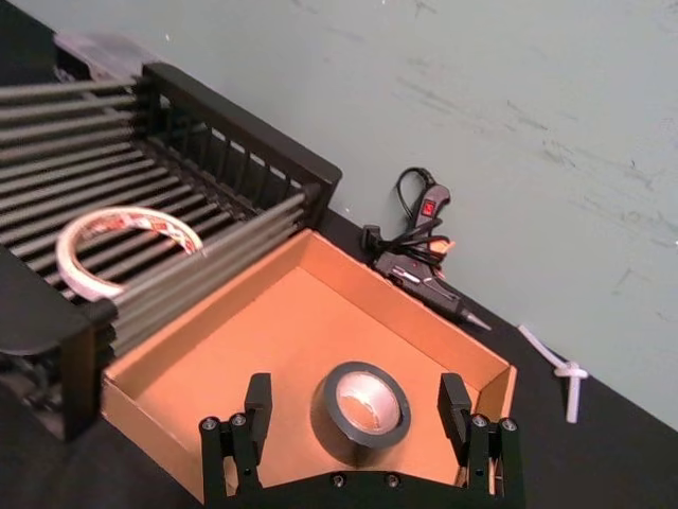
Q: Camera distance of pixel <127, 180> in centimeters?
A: Maybe 36.2 cm.
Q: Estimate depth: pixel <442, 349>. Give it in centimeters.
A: About 34.2 cm from the camera.
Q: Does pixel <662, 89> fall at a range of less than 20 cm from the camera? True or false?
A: False.
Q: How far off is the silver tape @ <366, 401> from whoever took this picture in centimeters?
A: The depth is 28.7 cm.
